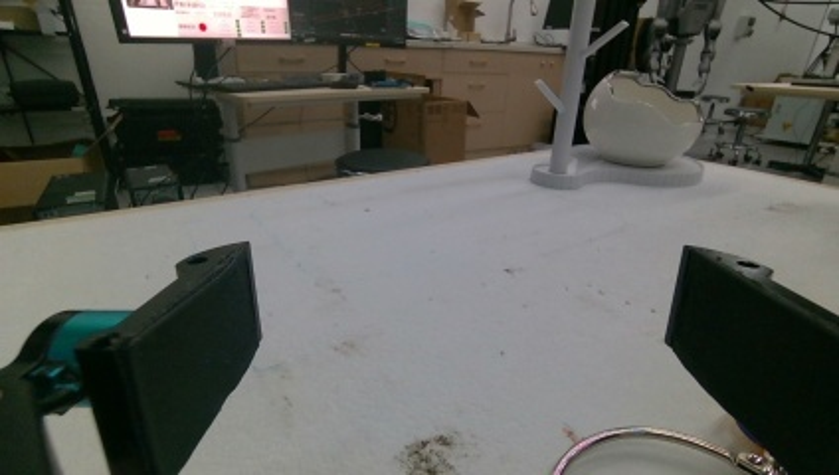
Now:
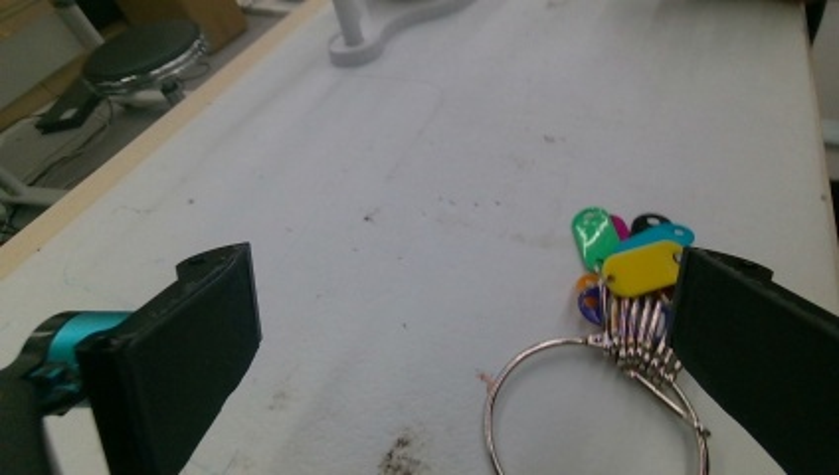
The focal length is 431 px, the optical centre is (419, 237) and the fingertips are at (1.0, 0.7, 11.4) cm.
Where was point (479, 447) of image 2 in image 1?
out of view
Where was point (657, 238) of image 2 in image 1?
out of view
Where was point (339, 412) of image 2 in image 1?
[395, 383]
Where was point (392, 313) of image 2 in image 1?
[495, 340]
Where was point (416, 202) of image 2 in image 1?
[563, 278]
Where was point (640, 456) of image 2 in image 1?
out of view
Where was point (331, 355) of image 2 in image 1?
[414, 340]
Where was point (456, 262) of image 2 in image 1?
[583, 332]
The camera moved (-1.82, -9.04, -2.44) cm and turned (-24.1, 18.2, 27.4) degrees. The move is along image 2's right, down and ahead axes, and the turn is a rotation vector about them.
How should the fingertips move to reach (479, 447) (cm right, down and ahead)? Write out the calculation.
Match in image 1: out of view, so can't triangulate
Depth by eye ≈ 19.6 cm
Right of the camera = (x − centre x) × depth ÷ focal length = (479 − 419) × 19.6 ÷ 431 = 2.7 cm
Down from the camera = (y − centre y) × depth ÷ focal length = (447 − 237) × 19.6 ÷ 431 = 9.5 cm
From the fingertips = (right, down, depth) − fingertips = (2.7, 9.5, 19.6) − (1.0, 0.7, 11.4) = (1.7, 8.8, 8.2) cm
Between the fingers? no
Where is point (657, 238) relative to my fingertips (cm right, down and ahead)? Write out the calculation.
Match in image 1: out of view, so can't triangulate
Depth by eye ≈ 22.8 cm
Right of the camera = (x − centre x) × depth ÷ focal length = (657 − 419) × 22.8 ÷ 431 = 12.6 cm
Down from the camera = (y − centre y) × depth ÷ focal length = (238 − 237) × 22.8 ÷ 431 = 0.1 cm
From the fingertips = (right, down, depth) − fingertips = (12.6, 0.1, 22.8) − (1.0, 0.7, 11.4) = (11.6, -0.6, 11.4) cm
Between the fingers? no
